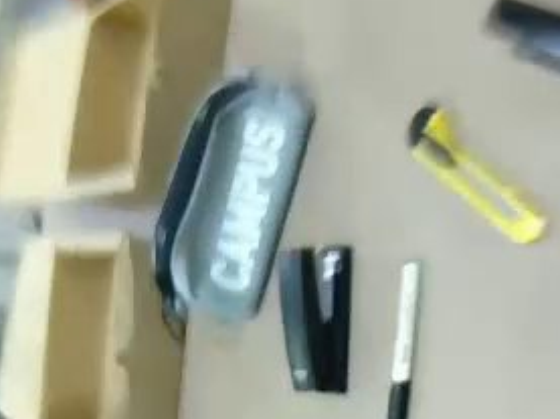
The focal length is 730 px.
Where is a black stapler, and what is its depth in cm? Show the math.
Position in the image: (312, 276)
Edge pixels: (284, 318), (348, 318)
Apparent size = 348 - 284 = 64 px
Actual size ~ 5.3 cm
Depth = focal length * actual size / apparent size = 730 * 5.3 / 64 = 60.5 cm
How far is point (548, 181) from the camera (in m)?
0.455
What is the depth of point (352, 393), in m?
0.576
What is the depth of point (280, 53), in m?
0.689
